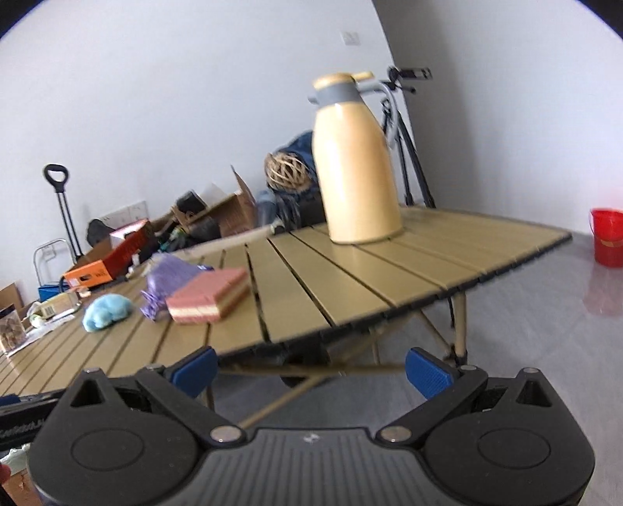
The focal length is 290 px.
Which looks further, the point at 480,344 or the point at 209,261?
the point at 480,344

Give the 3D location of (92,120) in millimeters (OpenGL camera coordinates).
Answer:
(-1078, 784, -933)

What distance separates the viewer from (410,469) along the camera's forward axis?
0.044 metres

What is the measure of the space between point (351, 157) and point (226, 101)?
3.346ft

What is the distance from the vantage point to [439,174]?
8.057 ft

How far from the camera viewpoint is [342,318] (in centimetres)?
25.9

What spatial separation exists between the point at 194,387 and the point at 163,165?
132.2 cm

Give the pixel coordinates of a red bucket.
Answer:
(608, 238)

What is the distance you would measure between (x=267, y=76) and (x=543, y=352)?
5.287ft

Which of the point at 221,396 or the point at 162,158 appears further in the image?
the point at 162,158

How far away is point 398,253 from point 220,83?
124.3 cm

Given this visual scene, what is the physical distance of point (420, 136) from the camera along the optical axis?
2.430m

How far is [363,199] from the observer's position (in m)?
0.471

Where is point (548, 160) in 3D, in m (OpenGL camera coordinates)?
(1.654, 0.844, -1.392)

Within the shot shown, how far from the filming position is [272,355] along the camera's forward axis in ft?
0.796

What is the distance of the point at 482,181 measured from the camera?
205.5 centimetres

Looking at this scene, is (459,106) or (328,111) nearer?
(328,111)

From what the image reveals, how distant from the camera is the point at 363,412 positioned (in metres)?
0.750
